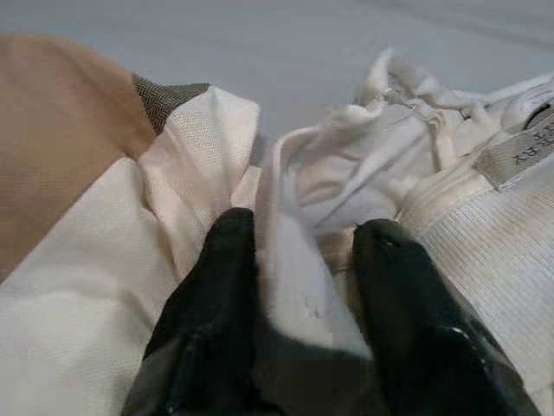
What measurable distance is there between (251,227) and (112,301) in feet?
0.13

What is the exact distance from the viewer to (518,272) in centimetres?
8.3

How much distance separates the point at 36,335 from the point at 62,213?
3.4 cm

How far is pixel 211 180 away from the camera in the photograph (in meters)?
0.11

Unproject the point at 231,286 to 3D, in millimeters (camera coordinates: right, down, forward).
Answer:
(-9, 14, 62)

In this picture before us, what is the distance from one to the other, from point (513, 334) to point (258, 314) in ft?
0.19

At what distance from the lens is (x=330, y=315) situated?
0.07 m

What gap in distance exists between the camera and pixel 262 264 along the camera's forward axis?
0.243ft

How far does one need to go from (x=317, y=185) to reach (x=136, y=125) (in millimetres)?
64

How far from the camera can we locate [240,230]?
75 mm

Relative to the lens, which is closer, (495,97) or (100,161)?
(100,161)

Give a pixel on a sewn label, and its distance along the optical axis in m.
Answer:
[514,152], 0.100 m

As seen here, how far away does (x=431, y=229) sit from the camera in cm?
9.7

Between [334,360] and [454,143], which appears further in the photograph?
[454,143]

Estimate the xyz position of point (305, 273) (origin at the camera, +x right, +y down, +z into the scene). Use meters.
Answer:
(0.005, 0.014, 0.074)

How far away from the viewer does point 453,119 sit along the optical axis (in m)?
0.13

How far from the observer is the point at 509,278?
0.08 m
